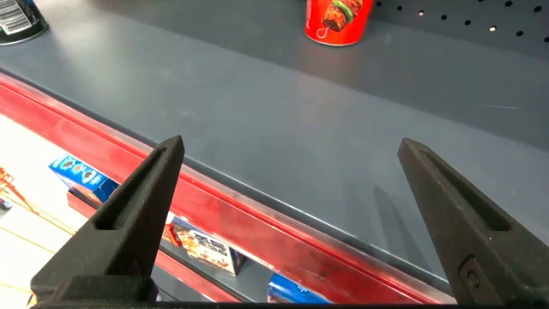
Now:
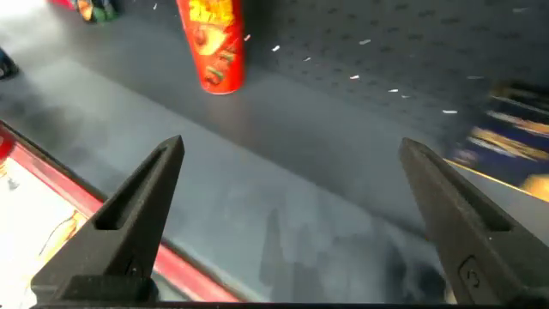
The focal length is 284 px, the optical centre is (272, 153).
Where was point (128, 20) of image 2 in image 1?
out of view
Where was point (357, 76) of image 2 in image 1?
out of view
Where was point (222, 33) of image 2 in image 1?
out of view
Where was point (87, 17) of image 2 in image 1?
out of view
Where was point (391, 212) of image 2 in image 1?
out of view
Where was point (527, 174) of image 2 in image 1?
out of view
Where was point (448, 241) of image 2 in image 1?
on the gripper
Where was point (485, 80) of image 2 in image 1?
out of view
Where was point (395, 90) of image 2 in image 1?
out of view
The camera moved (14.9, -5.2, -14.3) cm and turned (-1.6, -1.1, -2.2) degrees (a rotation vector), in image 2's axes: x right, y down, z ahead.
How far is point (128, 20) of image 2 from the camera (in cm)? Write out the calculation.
In image 1: out of view, so can't triangulate
Depth by eye ≈ 54.2 cm
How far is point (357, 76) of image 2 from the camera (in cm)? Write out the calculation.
In image 1: out of view, so can't triangulate
Depth by eye ≈ 40.2 cm
